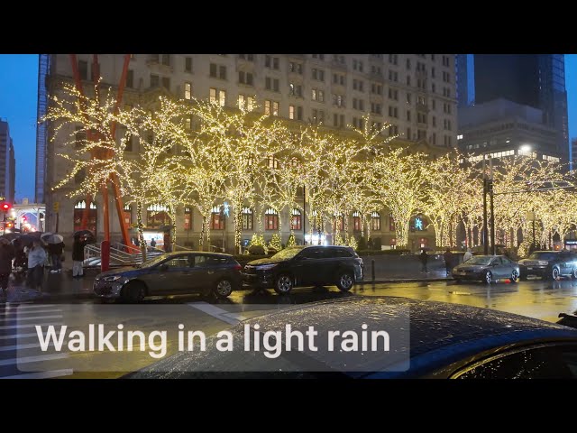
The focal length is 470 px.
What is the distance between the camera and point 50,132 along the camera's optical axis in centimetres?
4553

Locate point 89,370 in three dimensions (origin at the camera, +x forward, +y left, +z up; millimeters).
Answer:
(6609, 2818, -2179)

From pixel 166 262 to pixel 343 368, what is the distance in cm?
1358

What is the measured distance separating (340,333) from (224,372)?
67cm

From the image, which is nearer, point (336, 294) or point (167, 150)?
point (336, 294)

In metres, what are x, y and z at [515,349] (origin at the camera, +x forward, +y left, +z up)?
(2.33, -1.14, -0.67)

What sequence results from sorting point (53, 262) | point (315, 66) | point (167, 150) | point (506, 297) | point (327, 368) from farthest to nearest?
point (315, 66)
point (167, 150)
point (53, 262)
point (506, 297)
point (327, 368)

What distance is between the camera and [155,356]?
739cm

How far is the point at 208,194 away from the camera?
28.6 metres

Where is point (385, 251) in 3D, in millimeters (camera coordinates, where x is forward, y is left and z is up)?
(33531, -6970, -2496)

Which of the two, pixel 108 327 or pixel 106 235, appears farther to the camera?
pixel 106 235

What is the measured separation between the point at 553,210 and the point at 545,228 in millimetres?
2202

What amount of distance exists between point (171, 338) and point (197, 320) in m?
2.26

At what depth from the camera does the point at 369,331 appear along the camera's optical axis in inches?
102

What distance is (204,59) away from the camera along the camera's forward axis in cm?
5303

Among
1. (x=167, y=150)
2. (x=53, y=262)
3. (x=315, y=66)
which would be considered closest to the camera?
(x=53, y=262)

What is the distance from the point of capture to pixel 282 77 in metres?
59.3

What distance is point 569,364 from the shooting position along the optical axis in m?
2.57

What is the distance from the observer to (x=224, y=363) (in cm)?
254

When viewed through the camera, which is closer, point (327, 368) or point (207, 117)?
point (327, 368)

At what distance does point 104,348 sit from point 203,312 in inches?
167

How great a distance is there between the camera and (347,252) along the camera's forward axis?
1898cm

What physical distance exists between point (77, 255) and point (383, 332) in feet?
65.5
